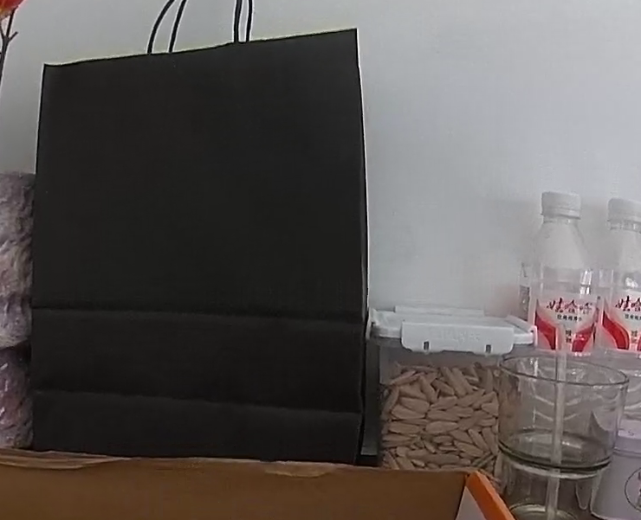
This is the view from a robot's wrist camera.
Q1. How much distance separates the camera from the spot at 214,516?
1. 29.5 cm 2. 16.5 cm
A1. 1

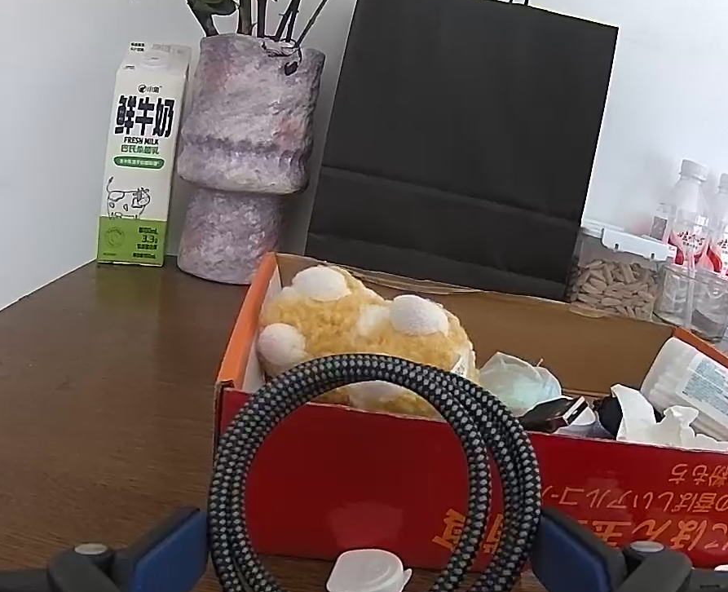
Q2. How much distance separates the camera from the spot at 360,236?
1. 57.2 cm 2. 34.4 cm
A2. 1

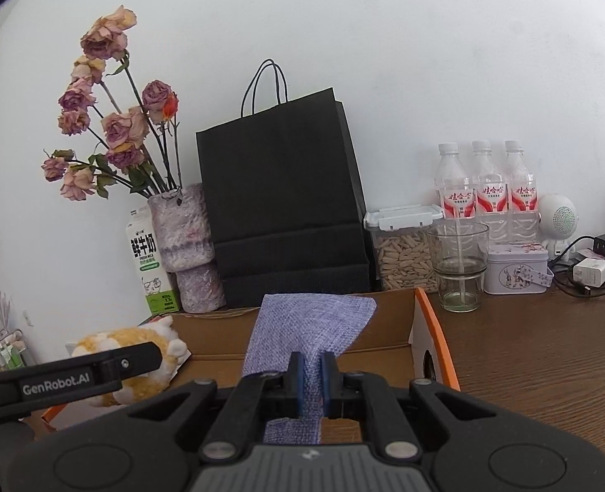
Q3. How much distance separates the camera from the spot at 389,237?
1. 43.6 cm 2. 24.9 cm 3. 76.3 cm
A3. 1

